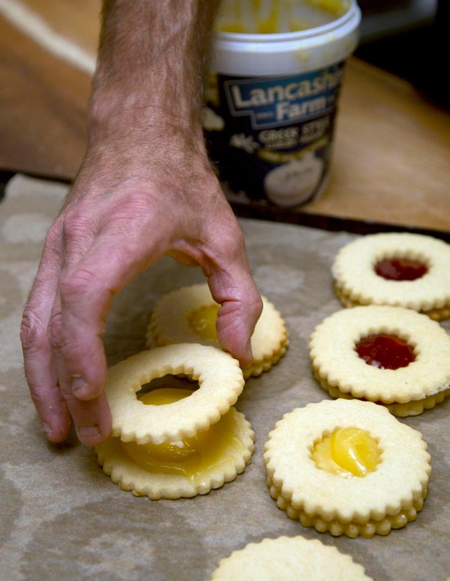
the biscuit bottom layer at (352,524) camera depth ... 17.6 inches
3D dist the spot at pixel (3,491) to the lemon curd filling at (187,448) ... 3.3 inches
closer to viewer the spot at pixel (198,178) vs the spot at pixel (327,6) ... The spot at pixel (198,178)
